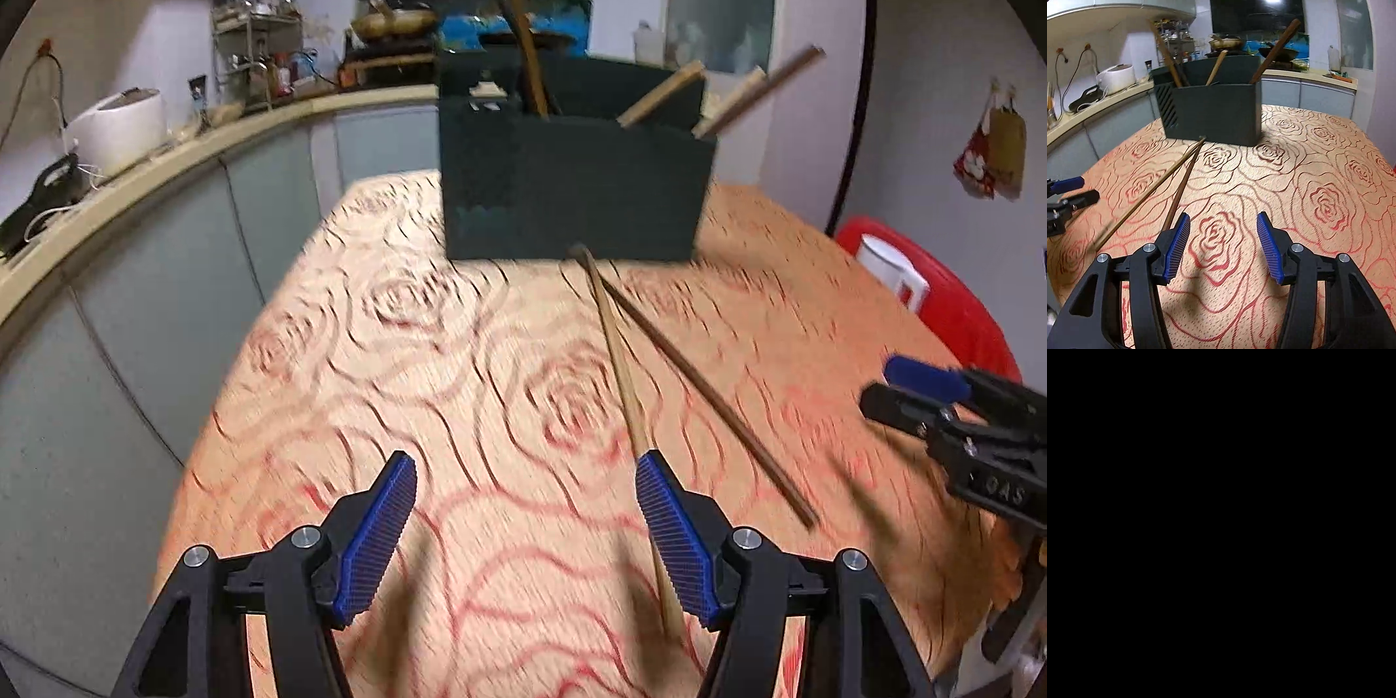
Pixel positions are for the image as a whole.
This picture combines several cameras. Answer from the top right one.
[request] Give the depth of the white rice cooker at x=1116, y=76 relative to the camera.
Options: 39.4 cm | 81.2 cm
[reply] 81.2 cm
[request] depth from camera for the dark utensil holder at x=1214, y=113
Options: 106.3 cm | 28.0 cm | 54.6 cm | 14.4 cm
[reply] 28.0 cm
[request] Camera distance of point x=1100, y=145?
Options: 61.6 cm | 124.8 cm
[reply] 61.6 cm
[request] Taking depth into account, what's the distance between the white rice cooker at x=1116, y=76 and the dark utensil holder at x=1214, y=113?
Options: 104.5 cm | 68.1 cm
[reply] 104.5 cm
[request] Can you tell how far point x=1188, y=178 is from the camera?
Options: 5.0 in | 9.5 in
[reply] 9.5 in
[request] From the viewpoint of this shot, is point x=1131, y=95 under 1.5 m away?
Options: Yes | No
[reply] Yes
